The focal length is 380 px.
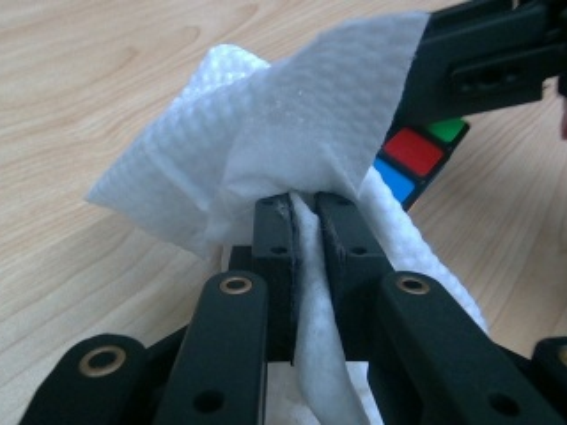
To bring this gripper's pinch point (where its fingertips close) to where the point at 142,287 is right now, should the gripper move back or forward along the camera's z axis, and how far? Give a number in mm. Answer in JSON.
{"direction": "forward", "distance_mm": 18}

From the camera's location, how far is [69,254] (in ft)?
0.434

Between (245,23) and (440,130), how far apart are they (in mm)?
164

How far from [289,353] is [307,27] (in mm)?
226

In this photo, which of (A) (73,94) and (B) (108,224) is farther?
(A) (73,94)

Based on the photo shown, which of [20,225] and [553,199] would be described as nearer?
[20,225]

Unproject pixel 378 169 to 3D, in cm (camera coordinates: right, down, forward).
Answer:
(2.6, -1.2, 10.8)

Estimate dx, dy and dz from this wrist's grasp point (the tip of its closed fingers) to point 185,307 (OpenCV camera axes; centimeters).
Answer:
(-3.9, 2.6, 1.7)

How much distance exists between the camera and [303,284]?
0.079 metres

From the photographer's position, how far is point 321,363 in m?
0.070

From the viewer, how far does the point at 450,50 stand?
3.95 inches

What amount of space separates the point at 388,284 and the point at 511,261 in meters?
0.133

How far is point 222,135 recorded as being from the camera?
0.282ft

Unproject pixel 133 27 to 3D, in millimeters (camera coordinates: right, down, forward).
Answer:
(-85, -105, 212)

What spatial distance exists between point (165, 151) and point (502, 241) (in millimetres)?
155

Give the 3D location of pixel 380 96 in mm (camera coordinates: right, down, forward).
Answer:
(18, -22, 74)

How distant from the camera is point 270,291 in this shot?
73 mm

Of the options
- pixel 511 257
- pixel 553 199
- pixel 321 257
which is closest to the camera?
pixel 321 257

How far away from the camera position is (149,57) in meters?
0.200

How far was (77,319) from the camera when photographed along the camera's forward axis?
0.396 ft

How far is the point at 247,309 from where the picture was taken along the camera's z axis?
0.060 m

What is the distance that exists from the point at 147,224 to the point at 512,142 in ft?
0.674

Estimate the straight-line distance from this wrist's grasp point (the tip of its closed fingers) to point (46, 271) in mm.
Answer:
88

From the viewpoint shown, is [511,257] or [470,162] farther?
[470,162]

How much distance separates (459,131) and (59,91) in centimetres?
17.2

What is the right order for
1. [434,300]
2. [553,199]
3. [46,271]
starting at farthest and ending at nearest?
1. [553,199]
2. [46,271]
3. [434,300]

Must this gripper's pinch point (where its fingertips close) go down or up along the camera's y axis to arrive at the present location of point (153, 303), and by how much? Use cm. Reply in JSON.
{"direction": "down", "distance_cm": 2.5}
